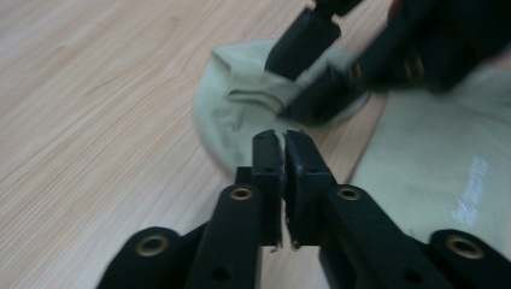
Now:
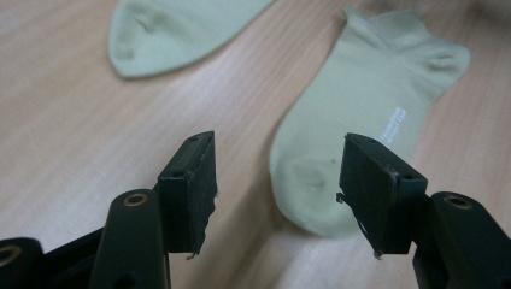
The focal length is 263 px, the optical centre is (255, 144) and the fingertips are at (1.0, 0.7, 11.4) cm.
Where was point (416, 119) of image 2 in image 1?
[501, 170]
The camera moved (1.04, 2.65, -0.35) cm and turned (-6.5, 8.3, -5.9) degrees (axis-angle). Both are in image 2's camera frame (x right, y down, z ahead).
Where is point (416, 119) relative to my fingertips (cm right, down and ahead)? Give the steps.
In image 1: (501, 170)
Lens distortion: small
Corrected for the turn = (501, 170) rotated by (6.5, -8.3, 5.9) degrees = (434, 159)
Shift in y = 159 − 119 = 40 px
Pixels from centre = 159 − 144 = 15 px
Depth = (focal length × move down − pixels from centre × move ahead) / shift = (263 × 2.65 − 15 × (-0.35)) / 40 = (696.95 − (-5.25)) / 40 = 702.2 / 40 = 17.6 cm
Right of the camera = (x − centre x) × depth / focal length = (416 − 255) × 17.6 / 263 = 10.8 cm
Down from the camera = (y − centre y) × depth / focal length = (119 − 144) × 17.6 / 263 = -1.7 cm
From the fingertips = (right, down, depth) − fingertips = (10.8, -1.7, 17.6) − (1.0, 0.7, 11.4) = (9.8, -2.4, 6.2) cm
Would the fingertips close on that exact spot? no
